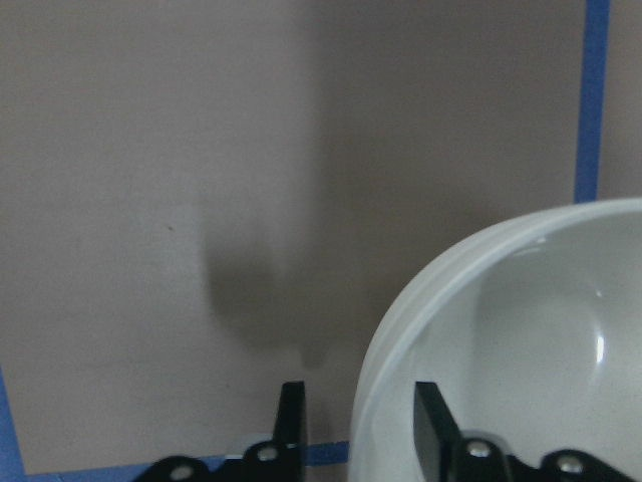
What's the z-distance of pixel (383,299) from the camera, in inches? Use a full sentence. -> Pixel (383,299) sits 7.4 in from the camera.
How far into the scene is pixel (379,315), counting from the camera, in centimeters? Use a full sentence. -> Looking through the camera, pixel (379,315) is about 19.0 cm away.
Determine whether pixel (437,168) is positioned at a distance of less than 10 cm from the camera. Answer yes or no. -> no
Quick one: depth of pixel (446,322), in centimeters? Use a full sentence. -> Relative to the camera, pixel (446,322) sits at a depth of 20.2 cm.
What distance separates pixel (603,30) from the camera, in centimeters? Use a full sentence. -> The distance between the lens and pixel (603,30) is 17.7 cm.
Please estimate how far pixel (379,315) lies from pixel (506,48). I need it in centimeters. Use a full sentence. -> The straight-line distance between pixel (379,315) and pixel (506,48) is 11.3 cm.
